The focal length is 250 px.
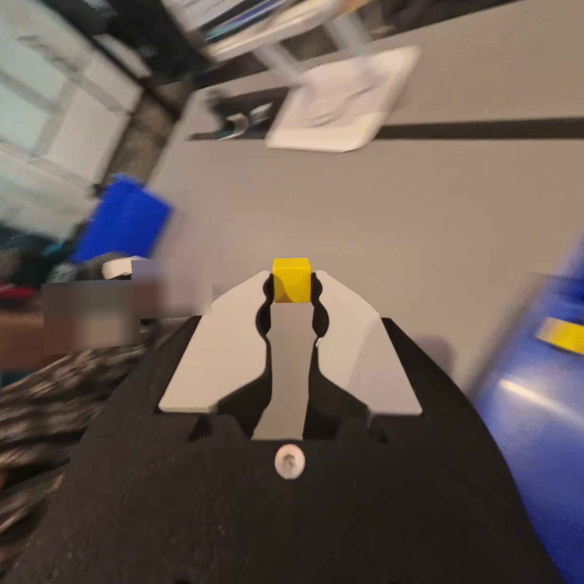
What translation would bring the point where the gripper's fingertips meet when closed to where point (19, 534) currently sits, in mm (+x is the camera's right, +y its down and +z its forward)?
(-355, 326, 176)

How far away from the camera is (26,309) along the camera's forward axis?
2.502 feet

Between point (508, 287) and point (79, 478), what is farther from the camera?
point (508, 287)

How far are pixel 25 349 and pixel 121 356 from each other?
0.355m

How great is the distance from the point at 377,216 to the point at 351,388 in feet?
0.998

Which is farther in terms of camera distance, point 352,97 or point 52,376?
point 52,376

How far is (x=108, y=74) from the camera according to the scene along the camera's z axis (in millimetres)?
3763

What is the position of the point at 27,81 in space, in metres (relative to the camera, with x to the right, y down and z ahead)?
(-3.607, -2.873, 3.342)

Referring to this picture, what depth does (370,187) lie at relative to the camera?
1.125ft

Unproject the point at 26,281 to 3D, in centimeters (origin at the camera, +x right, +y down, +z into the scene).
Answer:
(-33.2, -1.3, 30.6)

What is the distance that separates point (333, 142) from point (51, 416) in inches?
26.88

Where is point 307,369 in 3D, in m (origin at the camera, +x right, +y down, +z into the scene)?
(0.021, 0.103, 0.326)

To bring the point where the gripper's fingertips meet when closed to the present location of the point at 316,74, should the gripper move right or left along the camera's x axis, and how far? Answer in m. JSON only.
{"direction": "right", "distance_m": 0.046}

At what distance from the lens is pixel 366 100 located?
0.381 metres

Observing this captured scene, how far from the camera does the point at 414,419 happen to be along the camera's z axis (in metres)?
0.061

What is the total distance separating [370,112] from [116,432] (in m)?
0.464

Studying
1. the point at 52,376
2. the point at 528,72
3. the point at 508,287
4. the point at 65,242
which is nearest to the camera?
the point at 508,287

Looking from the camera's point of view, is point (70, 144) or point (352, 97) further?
point (70, 144)

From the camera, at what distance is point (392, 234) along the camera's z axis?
1.011ft

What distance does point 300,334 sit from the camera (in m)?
0.347

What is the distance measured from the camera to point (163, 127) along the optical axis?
315.0 centimetres

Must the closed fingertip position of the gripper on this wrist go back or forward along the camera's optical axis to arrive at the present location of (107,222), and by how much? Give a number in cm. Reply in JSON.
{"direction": "forward", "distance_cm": 60.0}

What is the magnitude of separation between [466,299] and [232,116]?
0.637 meters

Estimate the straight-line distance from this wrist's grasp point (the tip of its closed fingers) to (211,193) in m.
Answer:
0.527

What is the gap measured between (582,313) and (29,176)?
5456mm

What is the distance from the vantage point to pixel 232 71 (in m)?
2.361

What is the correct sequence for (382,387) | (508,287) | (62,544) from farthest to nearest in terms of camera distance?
1. (508,287)
2. (382,387)
3. (62,544)
